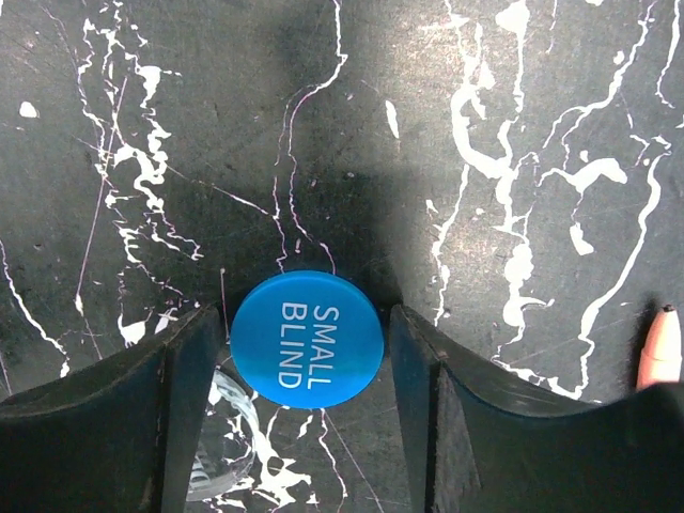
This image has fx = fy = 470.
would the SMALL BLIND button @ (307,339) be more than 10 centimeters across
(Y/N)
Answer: N
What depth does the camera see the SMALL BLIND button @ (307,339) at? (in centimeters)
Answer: 14.2 centimeters
